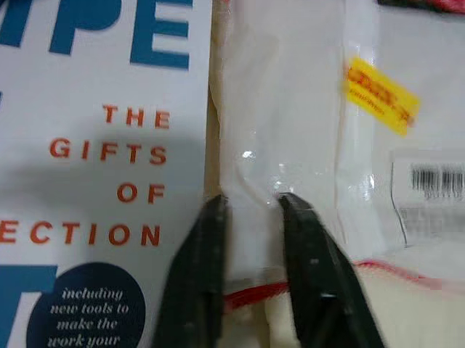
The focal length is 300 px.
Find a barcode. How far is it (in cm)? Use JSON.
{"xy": [443, 183], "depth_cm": 13.8}
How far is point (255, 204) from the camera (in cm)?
11.2
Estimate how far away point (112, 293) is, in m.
0.10
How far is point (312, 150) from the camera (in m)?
0.13
